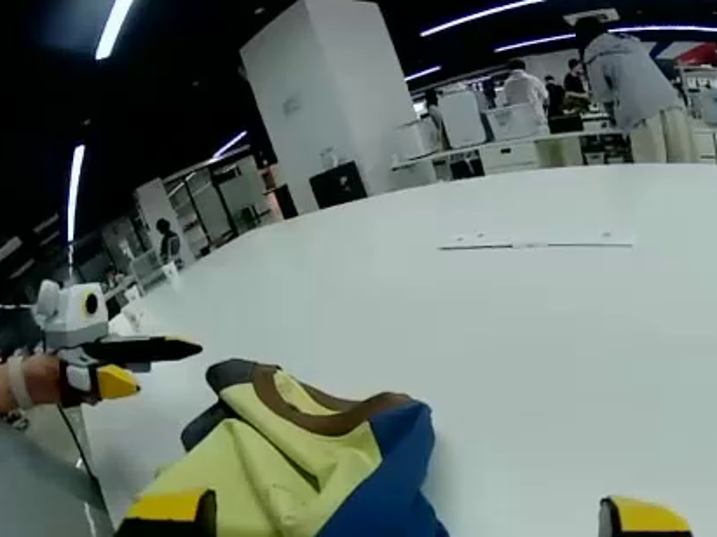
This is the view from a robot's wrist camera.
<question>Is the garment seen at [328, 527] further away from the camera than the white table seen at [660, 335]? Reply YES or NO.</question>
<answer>NO</answer>
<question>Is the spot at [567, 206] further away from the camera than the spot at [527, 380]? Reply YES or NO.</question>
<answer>YES</answer>
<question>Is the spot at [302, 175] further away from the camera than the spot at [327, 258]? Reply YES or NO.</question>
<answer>YES</answer>
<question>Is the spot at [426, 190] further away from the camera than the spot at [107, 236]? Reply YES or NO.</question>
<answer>NO</answer>
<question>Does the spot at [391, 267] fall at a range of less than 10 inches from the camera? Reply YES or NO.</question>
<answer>NO</answer>
